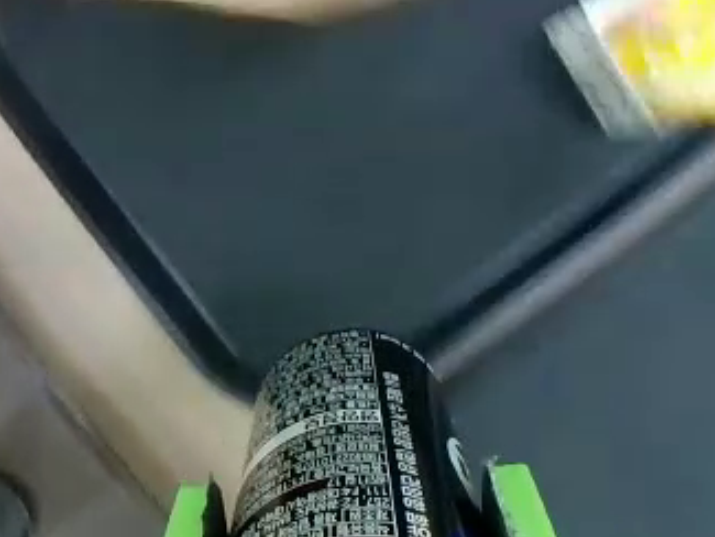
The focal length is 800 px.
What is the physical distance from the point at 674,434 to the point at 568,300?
0.285 ft

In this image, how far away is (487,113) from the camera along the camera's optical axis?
32.5 cm

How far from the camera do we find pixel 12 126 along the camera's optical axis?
30.8 centimetres

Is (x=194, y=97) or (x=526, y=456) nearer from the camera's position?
(x=194, y=97)

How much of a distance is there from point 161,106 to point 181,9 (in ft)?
0.136

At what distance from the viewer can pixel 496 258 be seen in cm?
33.4

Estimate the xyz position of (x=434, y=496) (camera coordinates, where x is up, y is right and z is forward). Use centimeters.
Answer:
(-4.4, 1.5, 15.0)

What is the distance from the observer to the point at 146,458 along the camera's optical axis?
34.1cm

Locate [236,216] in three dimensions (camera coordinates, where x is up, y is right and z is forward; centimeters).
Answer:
(2.1, -5.0, 32.6)

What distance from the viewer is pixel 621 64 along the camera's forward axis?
0.884 feet

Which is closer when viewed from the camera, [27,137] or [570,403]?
[27,137]

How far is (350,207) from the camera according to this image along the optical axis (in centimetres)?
32.8

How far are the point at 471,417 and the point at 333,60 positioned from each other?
16.4 cm

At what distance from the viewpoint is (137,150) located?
32.0 centimetres

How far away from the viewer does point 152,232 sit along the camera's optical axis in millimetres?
325

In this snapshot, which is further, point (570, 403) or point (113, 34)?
point (570, 403)

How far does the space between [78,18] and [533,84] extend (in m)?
0.193

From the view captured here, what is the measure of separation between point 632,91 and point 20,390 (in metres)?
0.281

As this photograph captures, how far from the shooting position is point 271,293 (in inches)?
13.06

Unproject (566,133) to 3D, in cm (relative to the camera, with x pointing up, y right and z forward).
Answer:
(5.7, 8.9, 32.7)

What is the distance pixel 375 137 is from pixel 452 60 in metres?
0.046
